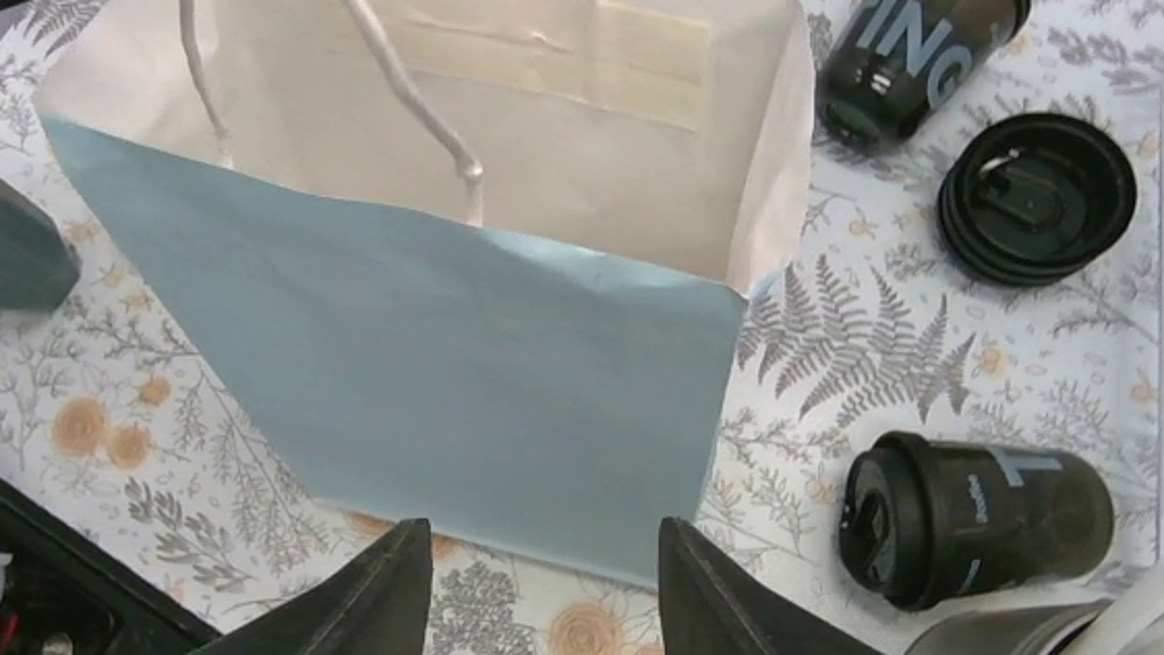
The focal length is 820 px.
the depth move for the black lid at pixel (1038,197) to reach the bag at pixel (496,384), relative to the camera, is closer
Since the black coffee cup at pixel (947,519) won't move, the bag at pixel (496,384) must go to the right in the image to meet it.
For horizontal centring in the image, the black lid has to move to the left.
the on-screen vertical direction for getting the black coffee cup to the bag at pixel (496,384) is up
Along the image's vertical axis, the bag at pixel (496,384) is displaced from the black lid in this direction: down.
